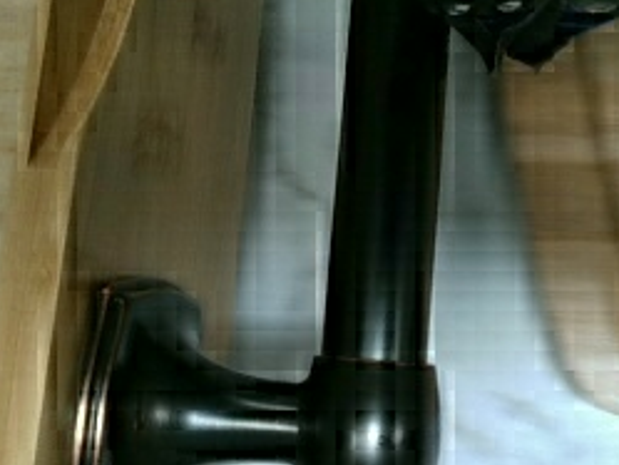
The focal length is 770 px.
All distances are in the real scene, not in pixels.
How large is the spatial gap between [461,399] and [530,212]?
0.059m

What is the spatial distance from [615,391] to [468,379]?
4.2 centimetres

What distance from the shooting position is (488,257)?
8.98 inches

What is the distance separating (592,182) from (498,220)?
1.21 inches

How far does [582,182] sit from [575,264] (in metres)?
0.023

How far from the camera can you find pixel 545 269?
209 mm

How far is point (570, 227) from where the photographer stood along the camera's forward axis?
0.210 meters

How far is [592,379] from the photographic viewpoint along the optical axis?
205 mm

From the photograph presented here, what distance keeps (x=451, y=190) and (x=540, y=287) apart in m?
0.041

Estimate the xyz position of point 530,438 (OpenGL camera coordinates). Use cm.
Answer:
(6.4, -6.0, -22.1)

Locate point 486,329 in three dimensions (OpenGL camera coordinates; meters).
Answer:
(0.052, -0.029, -0.226)

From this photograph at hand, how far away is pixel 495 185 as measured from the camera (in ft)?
0.751

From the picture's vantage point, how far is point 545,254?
0.210 meters

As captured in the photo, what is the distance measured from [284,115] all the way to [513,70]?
7.2 cm

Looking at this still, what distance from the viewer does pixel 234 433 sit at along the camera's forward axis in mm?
119

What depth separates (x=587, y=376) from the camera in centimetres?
20.5

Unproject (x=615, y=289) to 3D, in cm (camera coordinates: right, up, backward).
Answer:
(8.3, -1.6, -20.6)

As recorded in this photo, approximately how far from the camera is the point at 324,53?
24.0 cm
